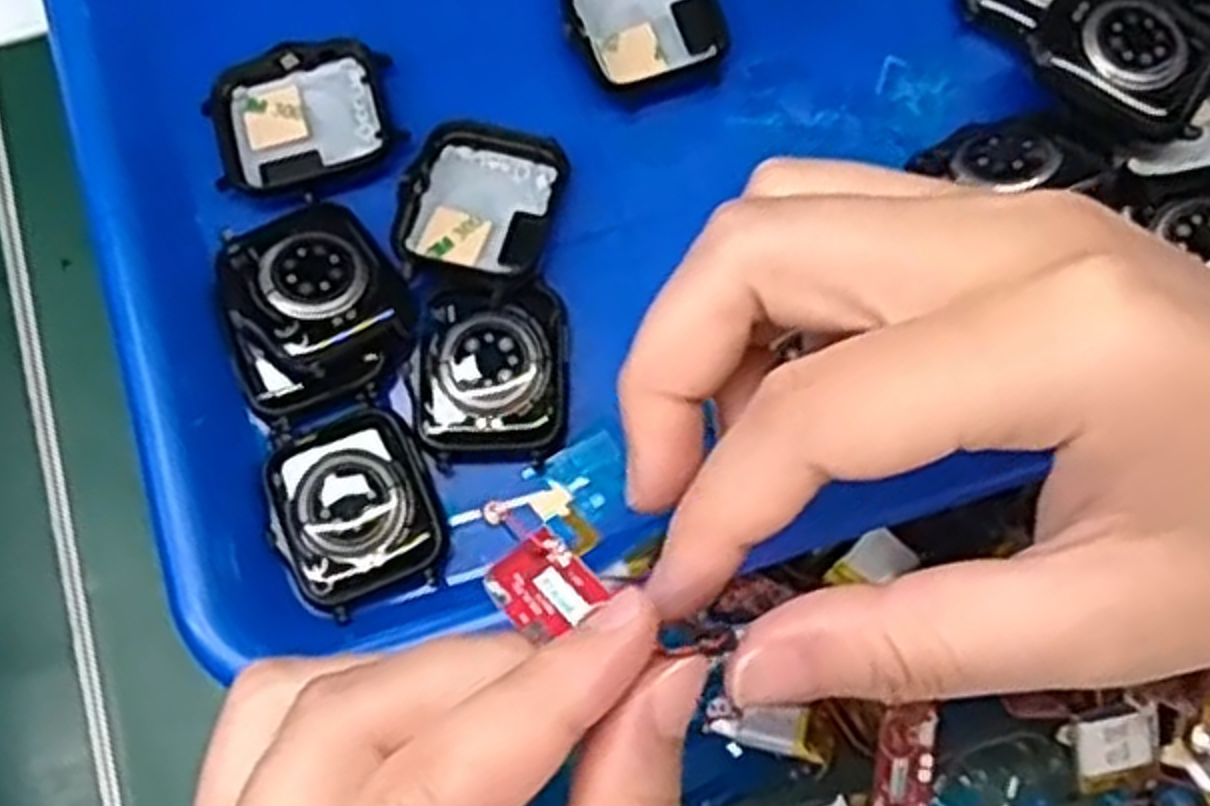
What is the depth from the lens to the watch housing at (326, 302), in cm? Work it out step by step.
Edges: (276, 217), (348, 400)
Physical size across the line of sight ≈ 4.7 cm
Size in the image = √((348 − 276)² + (400 − 217)²) = 197 px
Focal length ≈ 1240 px
Depth = focal length × physical size / size in the image = 1240 × 4.7 / 197 = 29.6 cm
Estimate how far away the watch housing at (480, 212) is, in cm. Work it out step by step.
Edges: (400, 185), (555, 216)
Physical size across the line of sight ≈ 3.9 cm
Size in the image = √((555 − 400)² + (216 − 185)²) = 158 px
Depth = focal length × physical size / size in the image = 1240 × 3.9 / 158 = 30.6 cm
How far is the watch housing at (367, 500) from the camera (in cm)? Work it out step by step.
Edges: (314, 430), (392, 591)
Physical size across the line of sight ≈ 4.1 cm
Size in the image = √((392 − 314)² + (591 − 430)²) = 179 px
Depth = focal length × physical size / size in the image = 1240 × 4.1 / 179 = 28.4 cm
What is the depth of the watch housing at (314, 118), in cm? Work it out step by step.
Edges: (209, 115), (391, 115)
Physical size across the line of sight ≈ 4.6 cm
Size in the image = 391 − 209 = 182 px
Depth = focal length × physical size / size in the image = 1240 × 4.6 / 182 = 31.3 cm
